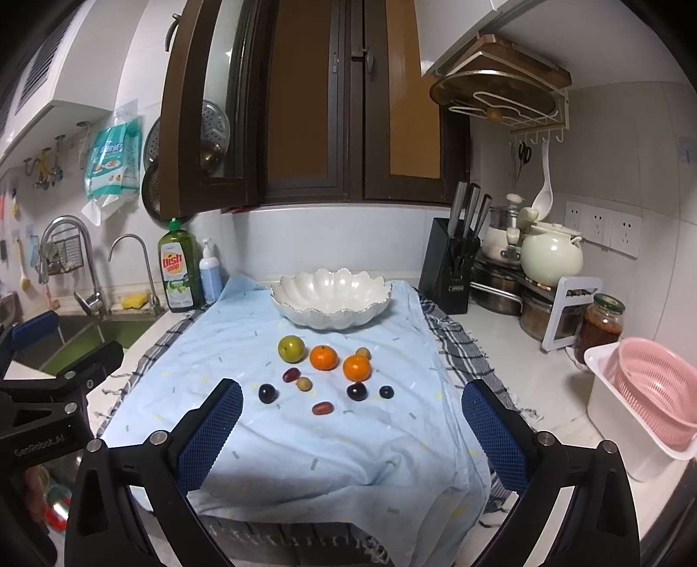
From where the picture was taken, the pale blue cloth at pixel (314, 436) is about 29.6 centimeters away.
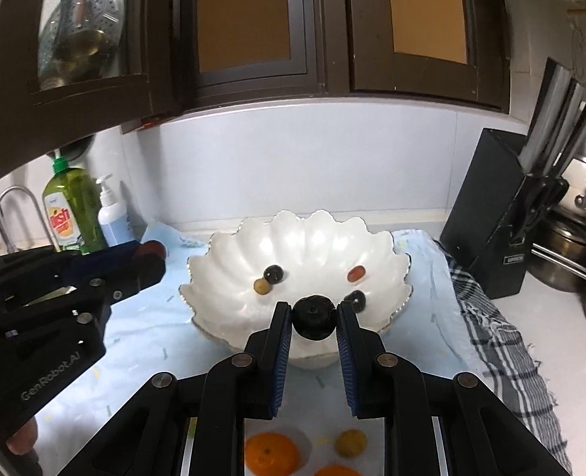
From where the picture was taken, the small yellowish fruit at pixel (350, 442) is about 17.0 centimeters away.
